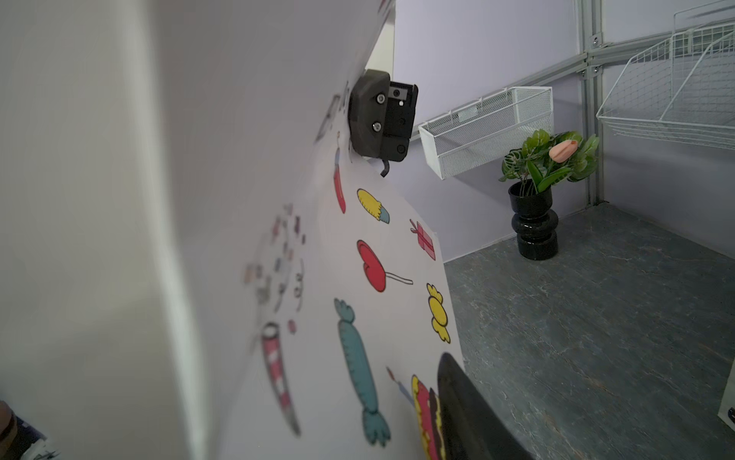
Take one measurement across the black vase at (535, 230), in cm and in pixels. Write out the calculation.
Real size ~ 17.3 cm
Endpoints: (532, 194), (538, 260)
Apparent size = sqrt((538 - 532)**2 + (260 - 194)**2) = 66 px
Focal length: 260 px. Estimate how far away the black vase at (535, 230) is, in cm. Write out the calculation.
Depth = focal length * real size / apparent size = 260 * 17.3 / 66 = 68.2 cm
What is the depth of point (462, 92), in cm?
67.6
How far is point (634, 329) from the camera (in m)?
0.461
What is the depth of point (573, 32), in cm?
63.0
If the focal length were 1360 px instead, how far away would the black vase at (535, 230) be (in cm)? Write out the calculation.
Depth = focal length * real size / apparent size = 1360 * 17.3 / 66 = 356.5 cm
